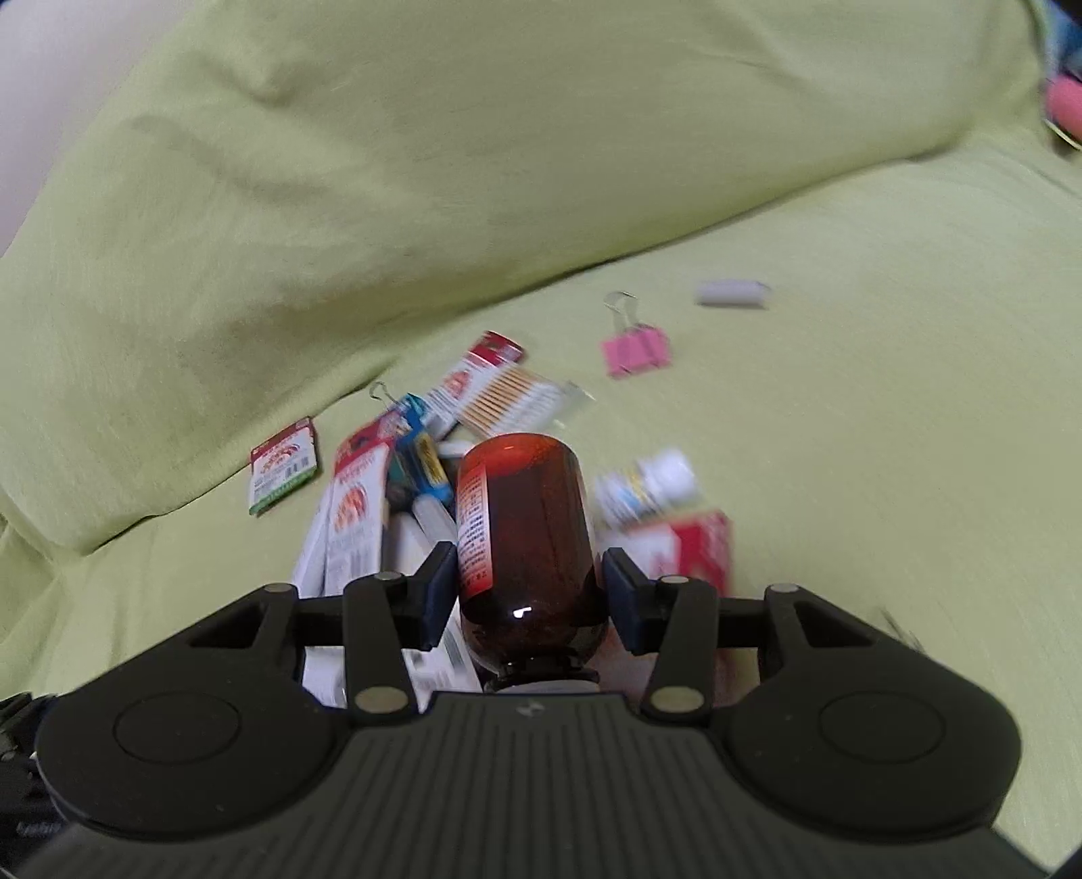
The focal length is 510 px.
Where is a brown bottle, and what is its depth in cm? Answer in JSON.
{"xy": [525, 535], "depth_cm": 12.3}
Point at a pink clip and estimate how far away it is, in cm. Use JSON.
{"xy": [636, 349], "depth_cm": 31.4}
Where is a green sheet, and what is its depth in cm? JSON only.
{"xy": [845, 406], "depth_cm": 22.7}
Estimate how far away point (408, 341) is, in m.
0.384
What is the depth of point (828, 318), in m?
0.269
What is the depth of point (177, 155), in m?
0.260
